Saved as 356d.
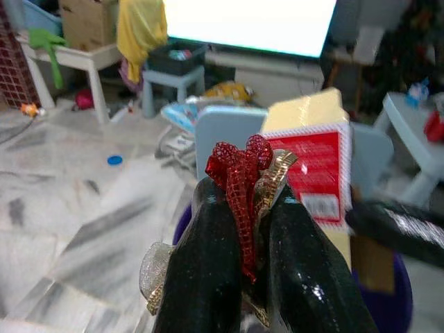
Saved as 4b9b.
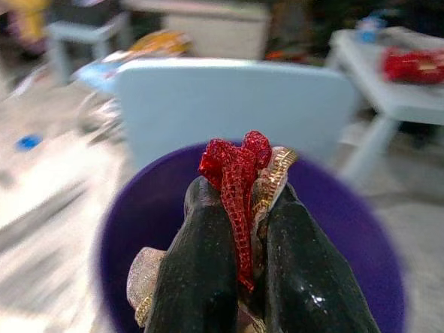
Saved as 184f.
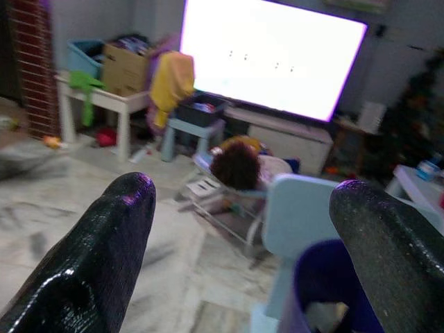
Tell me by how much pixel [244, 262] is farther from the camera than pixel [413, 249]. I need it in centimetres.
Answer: 100.4 centimetres
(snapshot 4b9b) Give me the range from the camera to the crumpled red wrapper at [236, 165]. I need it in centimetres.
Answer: 7.7 centimetres
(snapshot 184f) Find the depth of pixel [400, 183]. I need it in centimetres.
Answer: 113.7 centimetres
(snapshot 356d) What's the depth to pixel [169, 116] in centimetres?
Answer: 96.7 centimetres
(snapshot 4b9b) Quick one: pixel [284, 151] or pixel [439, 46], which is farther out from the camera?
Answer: pixel [439, 46]
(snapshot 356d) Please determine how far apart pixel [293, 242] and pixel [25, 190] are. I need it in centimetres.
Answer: 124.6 centimetres
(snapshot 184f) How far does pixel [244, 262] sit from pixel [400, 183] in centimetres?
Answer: 71.3 centimetres
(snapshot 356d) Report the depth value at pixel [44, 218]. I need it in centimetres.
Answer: 96.6 centimetres
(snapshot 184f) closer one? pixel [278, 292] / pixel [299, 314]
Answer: pixel [299, 314]
